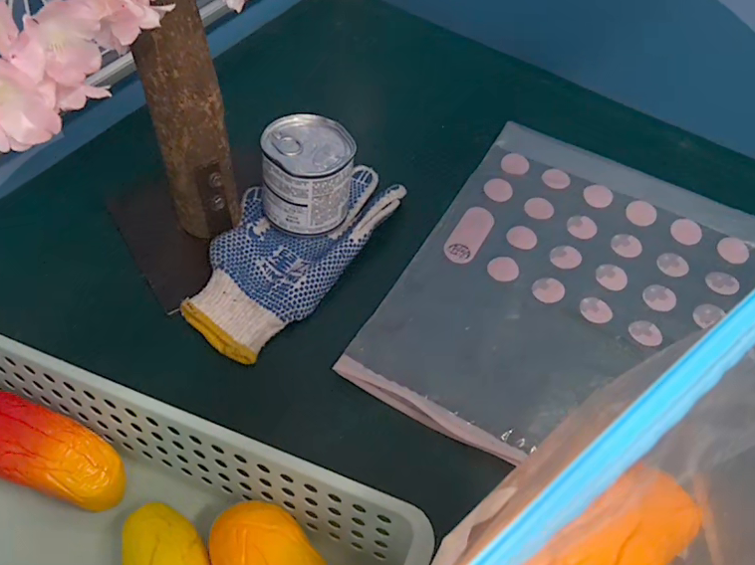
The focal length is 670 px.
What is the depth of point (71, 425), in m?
0.405
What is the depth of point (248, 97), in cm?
65.7
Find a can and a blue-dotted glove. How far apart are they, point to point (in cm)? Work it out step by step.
Can: pixel (304, 141), depth ~ 52.3 cm
Blue-dotted glove: pixel (278, 271), depth ~ 52.2 cm
Gap in the image plane ~ 9.7 cm
Depth gap = 52.3 - 52.2 = 0.1 cm
Distance = sqrt(gap in the image plane**2 + depth gap**2) = sqrt(9.7**2 + 0.1**2) = 9.7 cm
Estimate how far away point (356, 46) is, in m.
0.714
